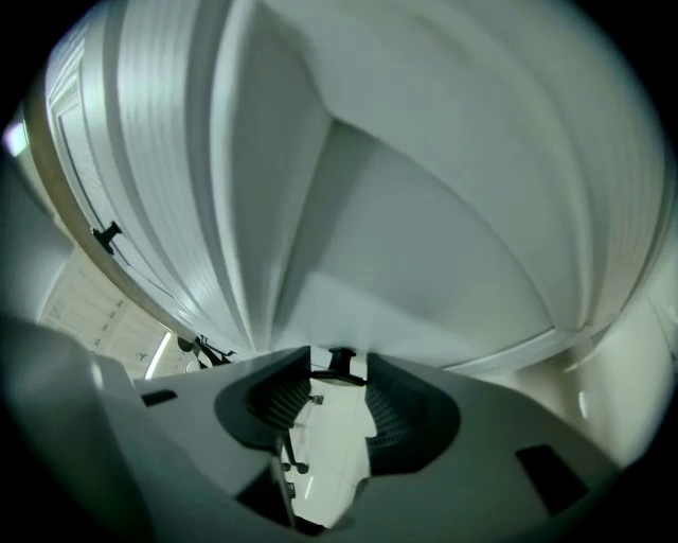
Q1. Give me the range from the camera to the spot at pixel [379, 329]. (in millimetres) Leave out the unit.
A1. 69

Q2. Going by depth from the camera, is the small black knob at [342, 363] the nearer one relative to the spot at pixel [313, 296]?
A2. nope

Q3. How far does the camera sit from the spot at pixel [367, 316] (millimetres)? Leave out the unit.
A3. 62

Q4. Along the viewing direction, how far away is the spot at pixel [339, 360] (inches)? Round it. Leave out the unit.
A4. 4

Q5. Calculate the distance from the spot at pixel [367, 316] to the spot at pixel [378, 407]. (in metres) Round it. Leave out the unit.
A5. 0.06

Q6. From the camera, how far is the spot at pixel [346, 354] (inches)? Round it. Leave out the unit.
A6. 4

